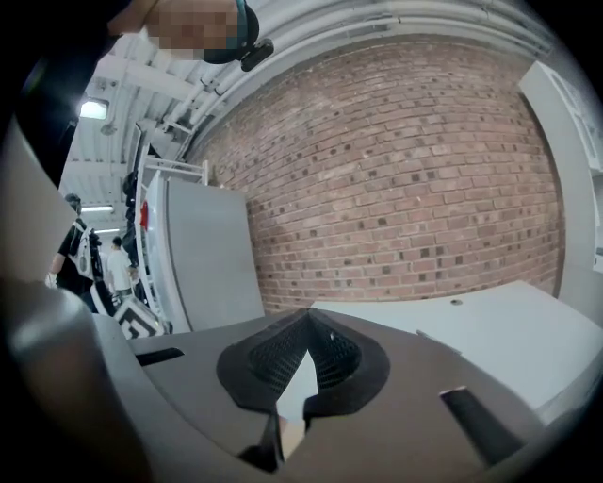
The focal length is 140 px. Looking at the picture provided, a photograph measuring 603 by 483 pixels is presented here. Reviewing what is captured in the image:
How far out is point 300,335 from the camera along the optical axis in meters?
0.092

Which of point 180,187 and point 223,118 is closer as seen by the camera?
point 180,187

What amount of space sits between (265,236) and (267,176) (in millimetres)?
400

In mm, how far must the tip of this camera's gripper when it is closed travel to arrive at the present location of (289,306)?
894

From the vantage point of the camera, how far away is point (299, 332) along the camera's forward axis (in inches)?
3.58

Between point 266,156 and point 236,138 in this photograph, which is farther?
point 236,138

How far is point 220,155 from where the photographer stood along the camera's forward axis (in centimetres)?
112.3

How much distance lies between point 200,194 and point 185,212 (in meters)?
0.130

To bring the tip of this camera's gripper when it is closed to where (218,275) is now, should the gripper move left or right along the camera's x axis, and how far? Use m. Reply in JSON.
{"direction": "left", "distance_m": 0.468}

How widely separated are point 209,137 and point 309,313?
2.017 meters

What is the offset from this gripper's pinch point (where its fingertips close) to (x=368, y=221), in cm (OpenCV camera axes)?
(30.2, -14.9, 54.6)

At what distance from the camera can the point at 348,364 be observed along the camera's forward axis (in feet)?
0.202

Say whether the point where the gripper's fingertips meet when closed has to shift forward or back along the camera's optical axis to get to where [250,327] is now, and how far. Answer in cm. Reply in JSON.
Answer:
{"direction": "back", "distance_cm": 3.2}

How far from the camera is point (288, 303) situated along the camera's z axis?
2.972 ft

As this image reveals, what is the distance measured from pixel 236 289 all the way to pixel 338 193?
30.80 inches

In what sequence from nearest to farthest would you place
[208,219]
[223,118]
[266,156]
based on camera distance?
1. [208,219]
2. [266,156]
3. [223,118]

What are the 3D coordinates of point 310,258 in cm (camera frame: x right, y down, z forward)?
(1.6, 9.6, 80.6)

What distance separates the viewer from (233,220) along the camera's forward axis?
799 millimetres

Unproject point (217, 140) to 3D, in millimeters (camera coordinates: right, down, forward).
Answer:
(-937, -1047, 1146)

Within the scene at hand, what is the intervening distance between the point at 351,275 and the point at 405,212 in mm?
406

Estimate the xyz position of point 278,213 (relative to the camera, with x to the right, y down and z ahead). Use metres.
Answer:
(-0.183, -0.173, 0.872)

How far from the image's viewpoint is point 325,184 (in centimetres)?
72.5

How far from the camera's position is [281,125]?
80.5 cm

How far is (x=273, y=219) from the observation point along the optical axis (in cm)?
89.2

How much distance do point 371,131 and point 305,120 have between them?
0.413 meters

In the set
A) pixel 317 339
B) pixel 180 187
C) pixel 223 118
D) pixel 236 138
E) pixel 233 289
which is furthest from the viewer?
pixel 223 118

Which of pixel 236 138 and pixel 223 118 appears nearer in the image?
pixel 236 138
